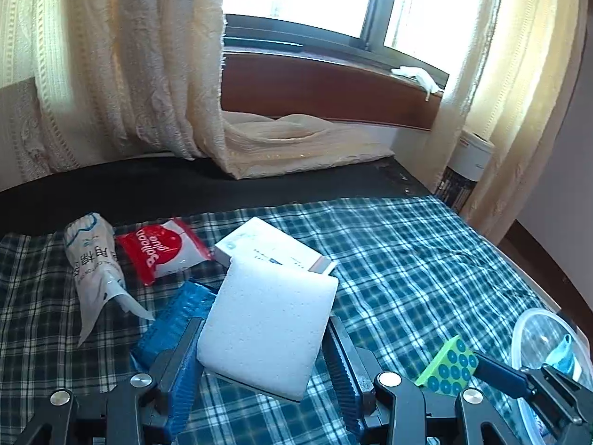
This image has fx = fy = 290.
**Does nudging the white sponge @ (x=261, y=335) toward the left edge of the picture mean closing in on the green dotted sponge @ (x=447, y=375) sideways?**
No.

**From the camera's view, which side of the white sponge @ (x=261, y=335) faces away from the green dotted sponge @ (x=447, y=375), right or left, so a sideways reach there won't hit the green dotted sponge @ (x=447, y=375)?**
Left.

